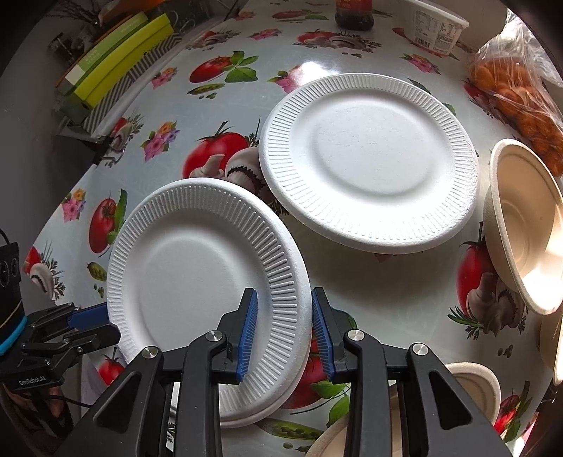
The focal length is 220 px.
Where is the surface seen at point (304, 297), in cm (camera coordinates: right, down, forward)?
(1.2, 3.1, 11.3)

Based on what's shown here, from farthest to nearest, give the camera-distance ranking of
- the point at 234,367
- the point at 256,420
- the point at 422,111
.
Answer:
the point at 422,111, the point at 256,420, the point at 234,367

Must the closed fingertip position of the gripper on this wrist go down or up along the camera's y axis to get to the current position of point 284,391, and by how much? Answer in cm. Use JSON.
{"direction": "down", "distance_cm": 5.2}

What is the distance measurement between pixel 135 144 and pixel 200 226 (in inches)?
7.31

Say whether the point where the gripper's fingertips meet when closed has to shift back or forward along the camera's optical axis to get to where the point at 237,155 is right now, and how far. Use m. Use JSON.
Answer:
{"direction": "forward", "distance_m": 0.042}

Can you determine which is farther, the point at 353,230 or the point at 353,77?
the point at 353,77

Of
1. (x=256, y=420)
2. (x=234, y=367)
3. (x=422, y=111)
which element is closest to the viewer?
(x=234, y=367)

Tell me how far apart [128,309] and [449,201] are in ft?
0.849

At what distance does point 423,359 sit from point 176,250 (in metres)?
0.162

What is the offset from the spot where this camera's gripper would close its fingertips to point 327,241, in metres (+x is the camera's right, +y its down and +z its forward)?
(0.029, -0.035, 0.011)

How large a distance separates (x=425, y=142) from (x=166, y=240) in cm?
22.1

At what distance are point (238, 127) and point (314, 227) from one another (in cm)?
12.6

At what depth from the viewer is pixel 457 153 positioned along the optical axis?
0.388 ft

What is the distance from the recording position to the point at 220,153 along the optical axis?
17.5 cm

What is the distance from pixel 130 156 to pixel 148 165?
5.1cm

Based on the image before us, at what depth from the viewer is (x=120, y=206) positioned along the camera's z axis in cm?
19.1

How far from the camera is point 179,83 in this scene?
232 millimetres

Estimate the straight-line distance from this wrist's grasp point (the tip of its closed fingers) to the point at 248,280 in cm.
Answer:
2.4

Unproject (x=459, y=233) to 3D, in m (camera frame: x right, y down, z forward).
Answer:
(0.134, -0.004, 0.121)

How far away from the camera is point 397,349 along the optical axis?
0.223ft

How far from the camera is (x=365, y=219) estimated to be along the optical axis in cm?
12.5

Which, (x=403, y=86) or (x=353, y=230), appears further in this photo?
(x=403, y=86)

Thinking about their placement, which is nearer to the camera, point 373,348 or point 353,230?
point 373,348

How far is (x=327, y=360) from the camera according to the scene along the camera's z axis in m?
0.069

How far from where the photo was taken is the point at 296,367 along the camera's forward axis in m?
0.106

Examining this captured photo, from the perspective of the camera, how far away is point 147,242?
152 mm

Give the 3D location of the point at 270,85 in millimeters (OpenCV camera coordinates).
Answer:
(-12, -164, 189)
